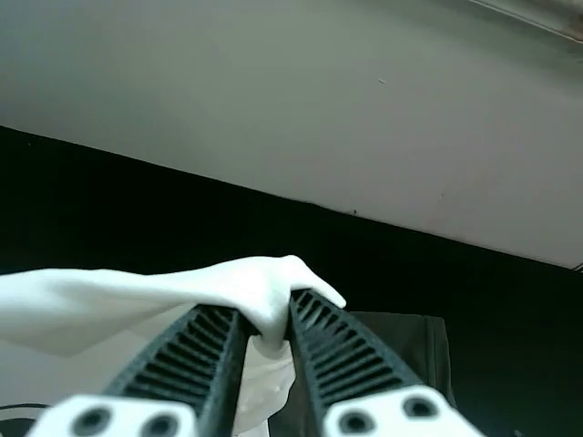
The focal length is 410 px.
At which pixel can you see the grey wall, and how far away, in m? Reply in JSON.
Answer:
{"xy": [274, 91], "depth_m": 0.350}

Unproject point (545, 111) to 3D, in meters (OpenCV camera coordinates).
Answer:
(0.210, -0.082, 0.338)

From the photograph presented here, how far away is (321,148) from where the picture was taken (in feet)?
1.30

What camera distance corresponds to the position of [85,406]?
0.07 m

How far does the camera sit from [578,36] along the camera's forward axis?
0.936 ft

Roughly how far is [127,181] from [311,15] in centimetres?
23.7

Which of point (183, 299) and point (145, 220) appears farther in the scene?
point (145, 220)

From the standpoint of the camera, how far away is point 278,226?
1.389 ft

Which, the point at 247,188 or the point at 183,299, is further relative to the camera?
the point at 247,188

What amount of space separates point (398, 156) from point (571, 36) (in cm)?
15.6

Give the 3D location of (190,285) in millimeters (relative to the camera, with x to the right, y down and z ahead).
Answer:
(-27, 20, 116)

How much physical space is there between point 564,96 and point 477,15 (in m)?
0.11

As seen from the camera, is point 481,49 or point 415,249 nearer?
point 481,49

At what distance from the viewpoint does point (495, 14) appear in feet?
0.92

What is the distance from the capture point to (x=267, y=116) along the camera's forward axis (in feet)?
1.22

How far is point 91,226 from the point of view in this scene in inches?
14.66

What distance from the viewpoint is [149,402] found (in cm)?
7.6

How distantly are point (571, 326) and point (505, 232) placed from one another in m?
0.12
